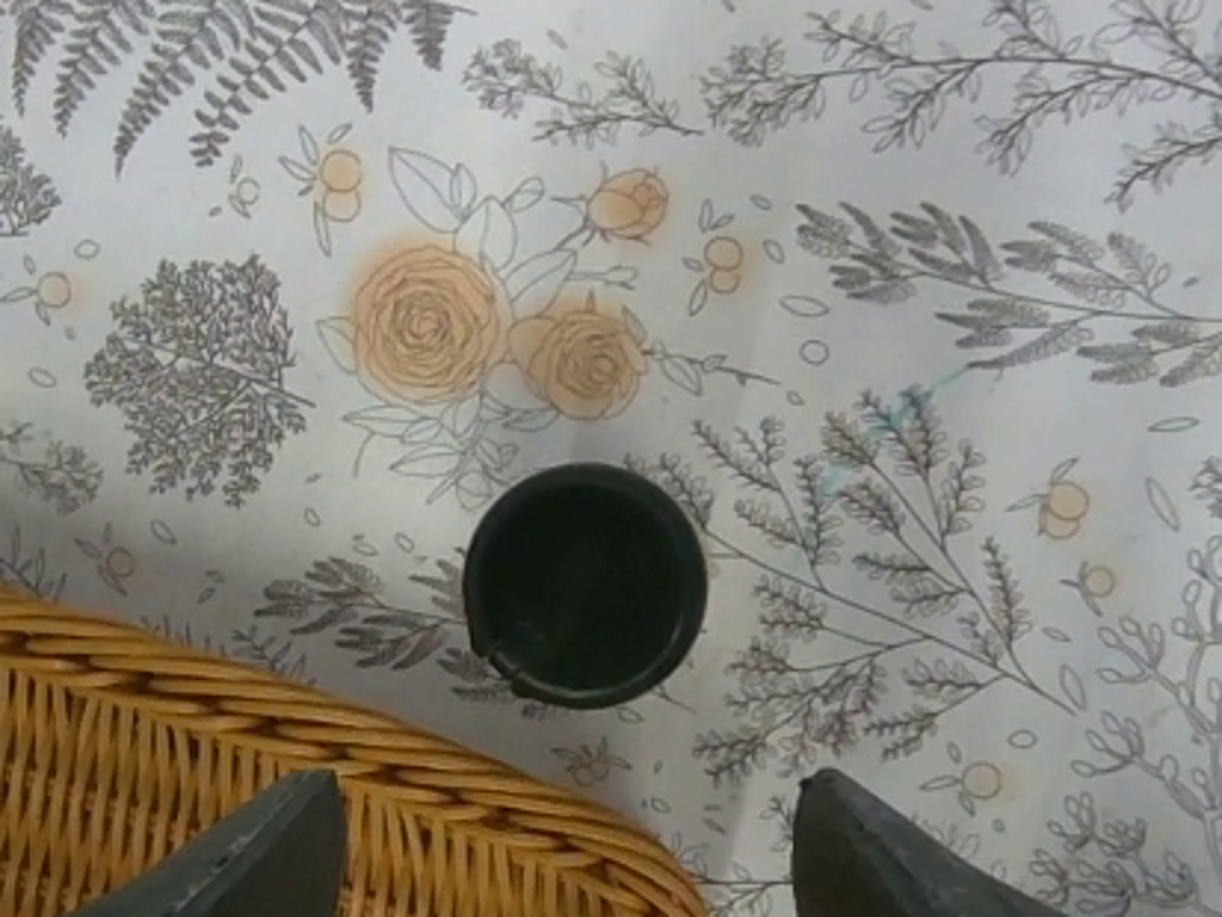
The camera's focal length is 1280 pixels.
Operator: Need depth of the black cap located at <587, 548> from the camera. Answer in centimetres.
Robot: 21.2 cm or so.
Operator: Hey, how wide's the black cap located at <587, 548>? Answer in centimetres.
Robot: About 4.0 cm across.
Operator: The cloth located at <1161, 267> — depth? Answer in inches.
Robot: It's about 11.7 in away.
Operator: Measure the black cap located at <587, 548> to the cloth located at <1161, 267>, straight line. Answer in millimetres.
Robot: I get 174 mm.
